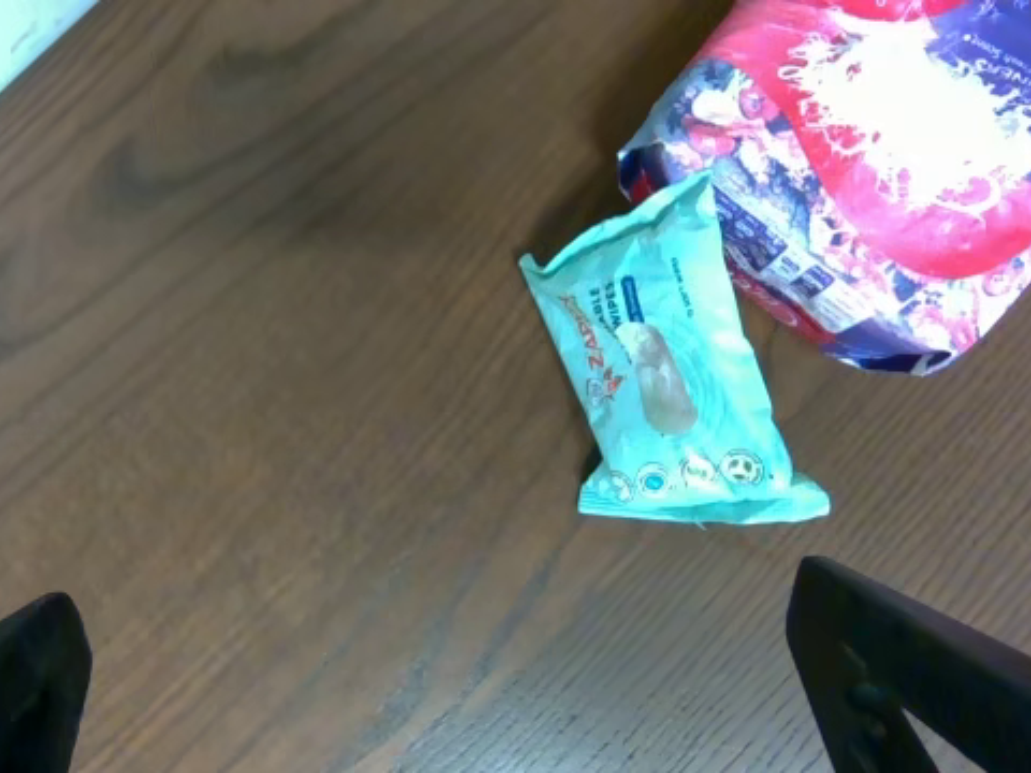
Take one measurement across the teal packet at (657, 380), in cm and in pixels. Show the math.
Physical size ~ 11.7 cm
Edges: (600, 224), (709, 520)
Apparent size = sqrt((709 - 600)**2 + (520 - 224)**2) = 315 px
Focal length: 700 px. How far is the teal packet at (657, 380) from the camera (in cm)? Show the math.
Distance = focal length * physical size / apparent size = 700 * 11.7 / 315 = 26.0 cm
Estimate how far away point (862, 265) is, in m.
0.23
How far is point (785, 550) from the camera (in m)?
0.27
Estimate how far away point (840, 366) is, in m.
0.28
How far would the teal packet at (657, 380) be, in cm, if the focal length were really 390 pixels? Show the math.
Distance = focal length * physical size / apparent size = 390 * 11.7 / 315 = 14.5 cm
